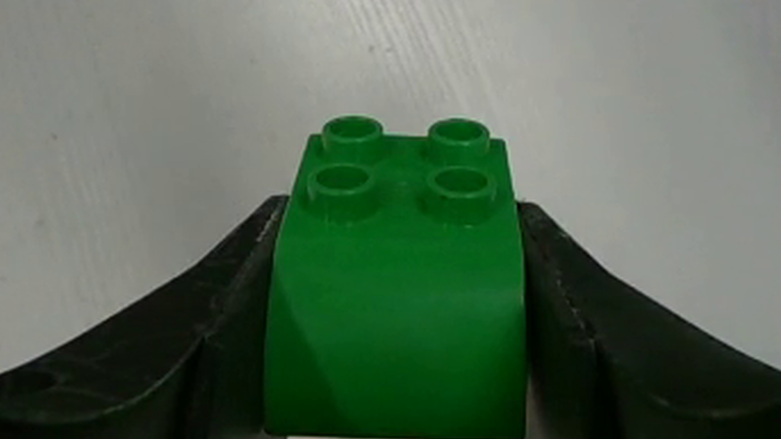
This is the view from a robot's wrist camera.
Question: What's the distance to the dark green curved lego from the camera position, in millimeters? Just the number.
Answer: 111

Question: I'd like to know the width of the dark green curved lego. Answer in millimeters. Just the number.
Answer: 31

